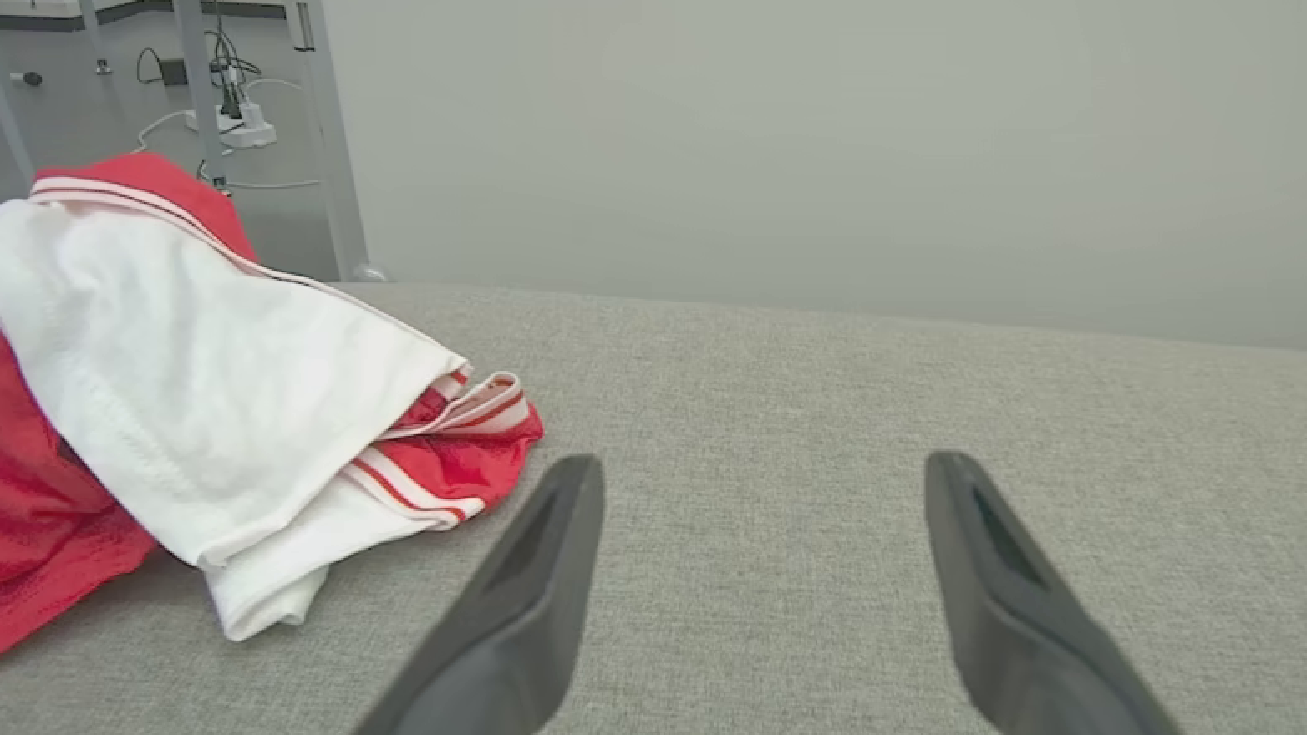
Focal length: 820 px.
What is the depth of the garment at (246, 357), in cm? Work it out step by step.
Physical size ≈ 16.3 cm
Endpoints: (91, 171), (397, 538)
Size in the image = √((397 - 91)² + (538 - 171)²) = 478 px
Depth = focal length · physical size / size in the image = 820 · 16.3 / 478 = 28.0 cm
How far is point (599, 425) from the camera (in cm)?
33.6
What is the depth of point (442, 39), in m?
0.60
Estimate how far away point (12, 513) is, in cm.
22.9
